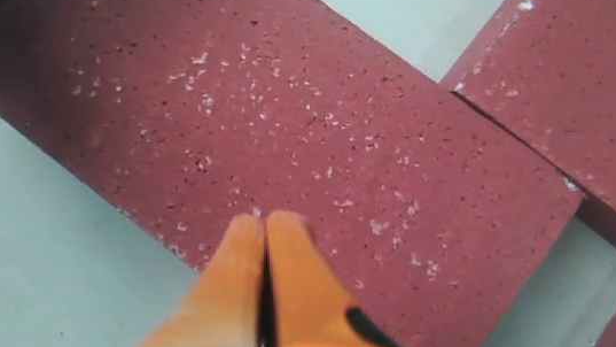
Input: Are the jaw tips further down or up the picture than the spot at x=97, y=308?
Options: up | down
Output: up
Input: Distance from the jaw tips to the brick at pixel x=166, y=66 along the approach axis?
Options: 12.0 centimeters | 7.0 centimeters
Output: 12.0 centimeters
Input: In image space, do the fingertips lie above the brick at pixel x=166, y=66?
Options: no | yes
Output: no
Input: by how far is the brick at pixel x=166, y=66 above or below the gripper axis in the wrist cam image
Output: Up by 0.7 centimeters
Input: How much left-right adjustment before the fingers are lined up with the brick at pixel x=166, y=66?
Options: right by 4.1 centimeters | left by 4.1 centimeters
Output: left by 4.1 centimeters
